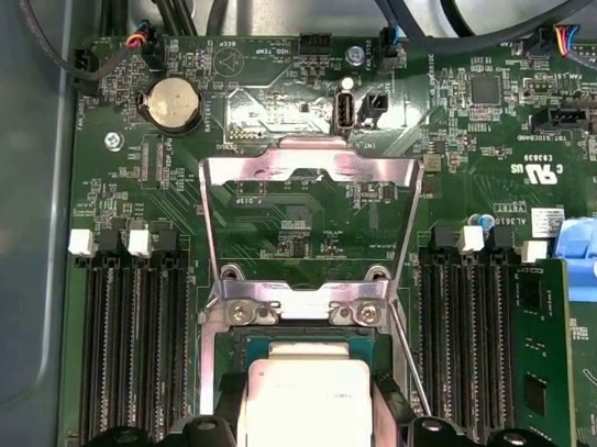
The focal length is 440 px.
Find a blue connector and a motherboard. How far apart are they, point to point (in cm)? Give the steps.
Blue connector: at (579, 239), depth ≈ 16.0 cm
Motherboard: at (513, 276), depth ≈ 15.7 cm
Difference in the image plane ≈ 2.9 cm
Depth difference = 16.0 - 15.7 = 0.3 cm
Total distance = √(difference in the image plane² + depth difference²) = √(2.9² + 0.3²) = 2.9 cm
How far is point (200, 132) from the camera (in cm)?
17.1
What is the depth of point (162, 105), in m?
0.17
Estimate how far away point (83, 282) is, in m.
0.16
